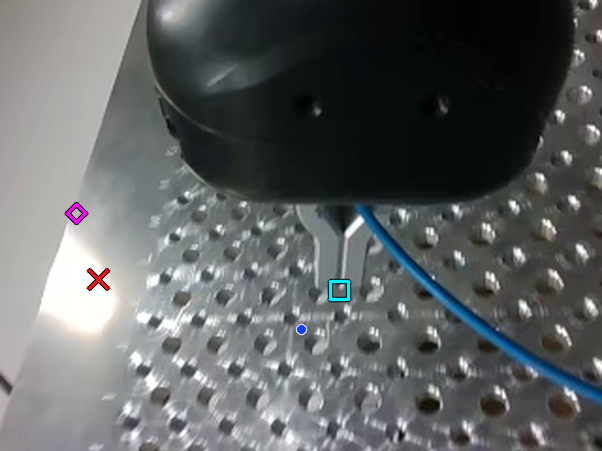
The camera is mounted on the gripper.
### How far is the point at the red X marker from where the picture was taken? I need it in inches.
10.3

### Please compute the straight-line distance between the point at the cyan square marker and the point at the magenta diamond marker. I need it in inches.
5.8

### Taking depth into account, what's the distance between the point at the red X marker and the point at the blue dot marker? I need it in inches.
4.1

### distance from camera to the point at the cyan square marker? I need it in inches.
8.7

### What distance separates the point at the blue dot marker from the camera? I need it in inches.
8.6

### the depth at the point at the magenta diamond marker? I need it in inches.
11.3

